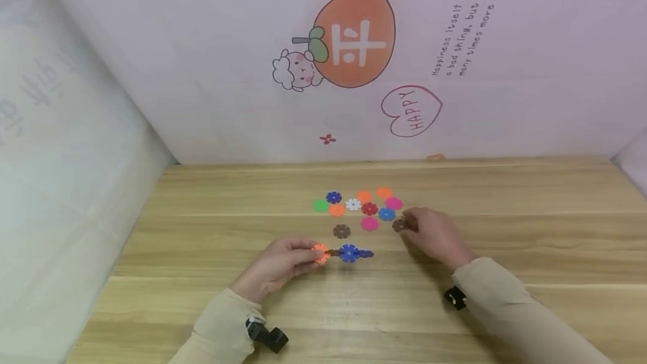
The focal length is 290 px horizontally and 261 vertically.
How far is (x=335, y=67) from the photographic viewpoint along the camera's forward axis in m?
0.469

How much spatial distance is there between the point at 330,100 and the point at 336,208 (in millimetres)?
237

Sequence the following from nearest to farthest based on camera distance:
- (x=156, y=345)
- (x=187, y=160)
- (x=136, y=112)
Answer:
(x=156, y=345) < (x=136, y=112) < (x=187, y=160)

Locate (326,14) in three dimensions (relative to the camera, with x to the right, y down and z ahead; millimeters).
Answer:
(4, -262, 400)

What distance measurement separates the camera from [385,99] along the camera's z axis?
530mm

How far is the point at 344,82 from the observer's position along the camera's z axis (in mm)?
494

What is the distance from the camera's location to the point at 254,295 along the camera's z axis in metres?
0.402

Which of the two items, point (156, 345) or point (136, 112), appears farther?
point (136, 112)

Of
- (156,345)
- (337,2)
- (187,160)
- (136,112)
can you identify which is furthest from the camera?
(187,160)

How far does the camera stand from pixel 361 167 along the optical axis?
67.0cm

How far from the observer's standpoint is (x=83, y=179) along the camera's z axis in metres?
0.440

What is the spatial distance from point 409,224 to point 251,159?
0.390 m

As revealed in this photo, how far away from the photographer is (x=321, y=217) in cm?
58.2

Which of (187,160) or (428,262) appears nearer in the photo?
(428,262)

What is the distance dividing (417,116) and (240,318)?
19.14 inches

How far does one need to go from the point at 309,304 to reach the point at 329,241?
127 mm

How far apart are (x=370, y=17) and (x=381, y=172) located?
354 mm

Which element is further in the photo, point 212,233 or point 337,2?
point 212,233

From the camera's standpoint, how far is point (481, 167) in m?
0.662

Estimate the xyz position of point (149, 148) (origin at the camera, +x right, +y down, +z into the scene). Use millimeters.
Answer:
(-386, -81, 613)

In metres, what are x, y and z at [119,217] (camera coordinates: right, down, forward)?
(-0.392, 0.077, 0.533)

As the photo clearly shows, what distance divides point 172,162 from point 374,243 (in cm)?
54.1

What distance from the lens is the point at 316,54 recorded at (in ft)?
1.478
